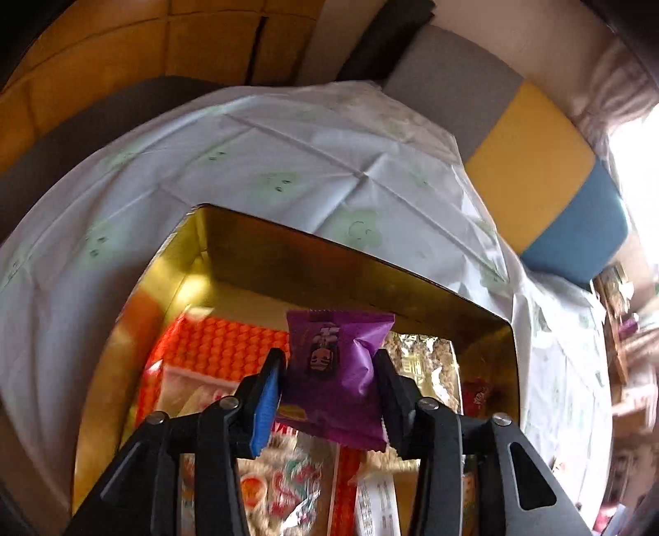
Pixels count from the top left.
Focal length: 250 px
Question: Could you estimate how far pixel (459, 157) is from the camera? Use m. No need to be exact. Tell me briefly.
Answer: 0.56 metres, roughly.

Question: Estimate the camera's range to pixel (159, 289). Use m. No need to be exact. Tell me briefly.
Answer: 0.14 metres from the camera.

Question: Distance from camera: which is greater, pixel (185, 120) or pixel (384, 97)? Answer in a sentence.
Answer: I'd go with pixel (384, 97).

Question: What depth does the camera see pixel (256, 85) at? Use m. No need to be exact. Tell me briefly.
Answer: 0.75 metres or so.

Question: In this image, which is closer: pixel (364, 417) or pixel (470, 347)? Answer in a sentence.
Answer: Pixel (364, 417) is nearer the lens.

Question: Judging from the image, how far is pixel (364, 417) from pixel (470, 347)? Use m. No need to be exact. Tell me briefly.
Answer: Around 0.18 metres, point to point.

